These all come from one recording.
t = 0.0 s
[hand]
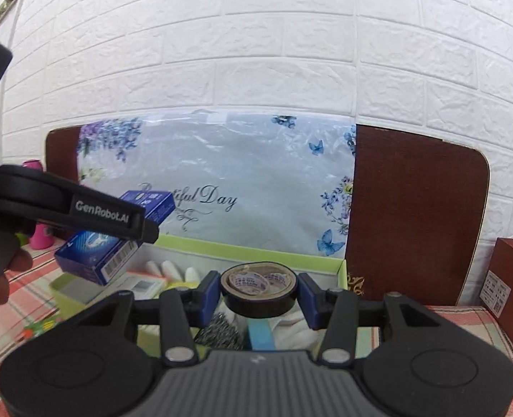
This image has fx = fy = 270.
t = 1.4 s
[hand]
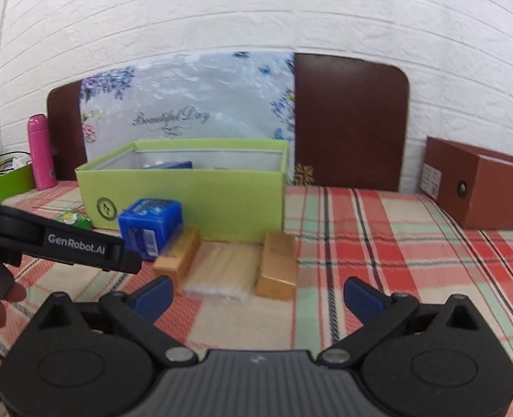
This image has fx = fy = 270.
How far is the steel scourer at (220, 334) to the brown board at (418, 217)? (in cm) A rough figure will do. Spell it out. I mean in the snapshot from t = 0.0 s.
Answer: twenty-eight centimetres
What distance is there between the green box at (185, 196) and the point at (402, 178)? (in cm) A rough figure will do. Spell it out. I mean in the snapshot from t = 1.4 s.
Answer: forty-two centimetres
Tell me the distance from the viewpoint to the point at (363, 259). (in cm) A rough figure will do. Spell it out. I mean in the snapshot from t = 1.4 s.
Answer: twenty-seven centimetres
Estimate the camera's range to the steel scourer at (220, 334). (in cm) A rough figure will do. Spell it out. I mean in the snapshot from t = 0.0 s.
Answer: twenty-three centimetres
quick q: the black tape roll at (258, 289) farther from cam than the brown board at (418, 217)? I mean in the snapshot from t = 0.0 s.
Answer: no
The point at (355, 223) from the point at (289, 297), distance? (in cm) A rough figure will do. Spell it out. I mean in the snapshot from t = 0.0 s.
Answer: twenty-five centimetres
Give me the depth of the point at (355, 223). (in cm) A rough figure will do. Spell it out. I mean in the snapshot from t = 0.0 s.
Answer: thirty-four centimetres
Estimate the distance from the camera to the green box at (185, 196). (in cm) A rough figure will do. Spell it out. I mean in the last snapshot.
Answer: twenty-nine centimetres
